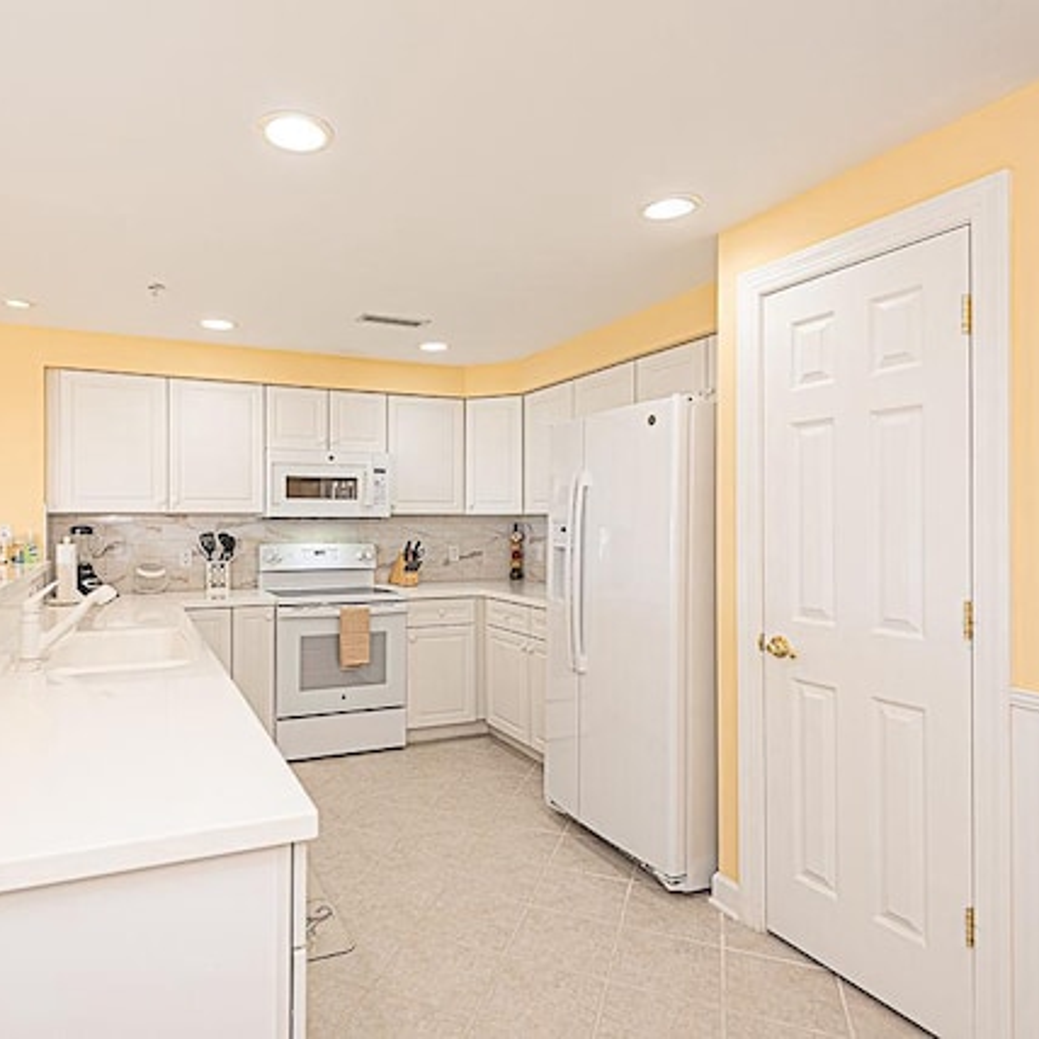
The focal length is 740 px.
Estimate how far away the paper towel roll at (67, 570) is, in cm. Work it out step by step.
Endpoints: (64, 537), (68, 604)
Actual span ~ 34.9 cm
Apparent span = sqrt((68 - 64)**2 + (604 - 537)**2) = 67 px
Distance from the camera = focal length * actual span / apparent span = 740 * 34.9 / 67 = 385.5 cm
